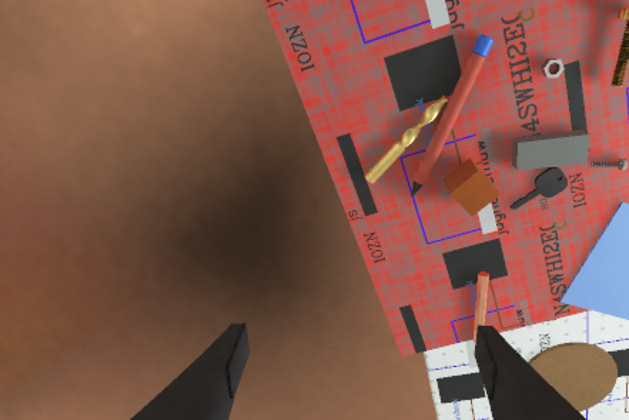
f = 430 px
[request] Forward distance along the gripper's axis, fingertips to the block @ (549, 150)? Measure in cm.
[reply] 22.0 cm.
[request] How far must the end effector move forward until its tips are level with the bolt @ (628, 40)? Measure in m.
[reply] 0.216 m.
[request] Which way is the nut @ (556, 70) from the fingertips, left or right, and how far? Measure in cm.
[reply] Right: 14.1 cm.
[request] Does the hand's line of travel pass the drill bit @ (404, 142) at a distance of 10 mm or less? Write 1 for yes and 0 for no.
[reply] 0
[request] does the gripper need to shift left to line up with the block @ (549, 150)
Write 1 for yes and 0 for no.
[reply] 0
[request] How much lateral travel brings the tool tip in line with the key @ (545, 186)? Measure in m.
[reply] Right: 0.149 m.
